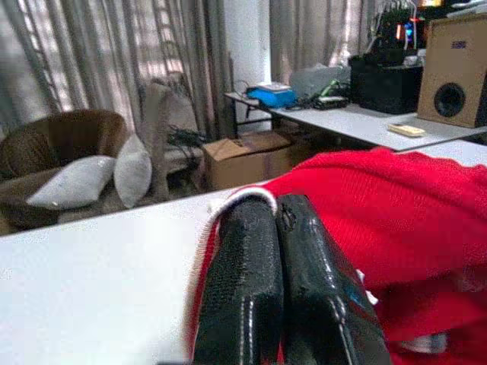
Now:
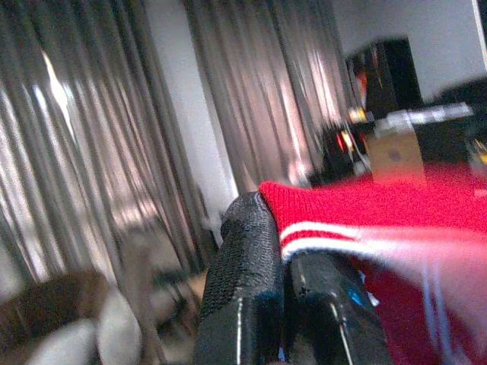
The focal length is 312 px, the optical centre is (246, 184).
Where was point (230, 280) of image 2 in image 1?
on the gripper
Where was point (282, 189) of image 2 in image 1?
moved
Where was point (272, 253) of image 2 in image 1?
on the gripper
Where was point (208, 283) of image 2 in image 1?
on the gripper
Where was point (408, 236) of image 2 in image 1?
out of view
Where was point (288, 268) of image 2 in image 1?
on the gripper
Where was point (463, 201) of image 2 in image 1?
out of view
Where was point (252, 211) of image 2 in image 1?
on the gripper
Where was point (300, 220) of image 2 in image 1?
moved
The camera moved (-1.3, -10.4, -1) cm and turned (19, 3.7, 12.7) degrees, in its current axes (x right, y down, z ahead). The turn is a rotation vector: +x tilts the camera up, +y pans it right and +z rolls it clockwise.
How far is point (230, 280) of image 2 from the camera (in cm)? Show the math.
Match in image 1: it moves with the camera, so can't triangulate
Depth ≈ 6.0 cm
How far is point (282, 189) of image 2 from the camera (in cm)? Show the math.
Match in image 1: it moved, so can't triangulate
Depth ≈ 8.7 cm
